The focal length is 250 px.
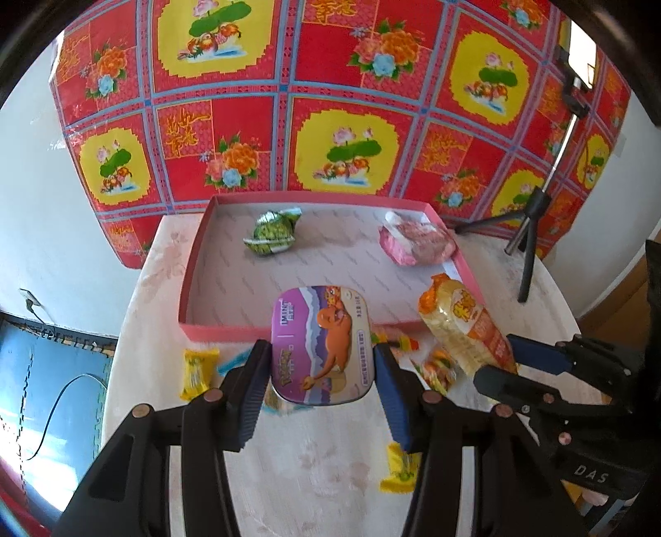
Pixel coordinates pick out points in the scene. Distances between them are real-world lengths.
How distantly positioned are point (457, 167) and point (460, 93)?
10.1cm

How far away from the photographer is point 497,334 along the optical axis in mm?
124

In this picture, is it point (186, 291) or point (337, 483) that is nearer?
point (337, 483)

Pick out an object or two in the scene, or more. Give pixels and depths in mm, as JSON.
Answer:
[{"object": "purple tin", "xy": [324, 343], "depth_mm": 113}]

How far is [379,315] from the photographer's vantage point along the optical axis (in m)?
0.232

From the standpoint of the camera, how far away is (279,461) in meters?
0.146

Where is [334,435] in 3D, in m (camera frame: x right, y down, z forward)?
(0.011, 0.114, 0.163)

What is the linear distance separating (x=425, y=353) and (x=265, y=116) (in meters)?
0.280

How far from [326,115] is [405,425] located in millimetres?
263

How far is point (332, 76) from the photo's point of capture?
0.599 feet

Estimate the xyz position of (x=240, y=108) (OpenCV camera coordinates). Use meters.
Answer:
(-0.081, -0.175, 0.201)

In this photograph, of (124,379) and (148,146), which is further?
(148,146)

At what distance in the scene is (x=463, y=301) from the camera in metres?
0.132

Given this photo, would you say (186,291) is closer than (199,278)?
Yes

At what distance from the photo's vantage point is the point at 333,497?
0.434 feet

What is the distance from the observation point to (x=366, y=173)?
277 mm

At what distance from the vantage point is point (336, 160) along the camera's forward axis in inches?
10.30

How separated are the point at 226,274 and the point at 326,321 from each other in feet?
0.508
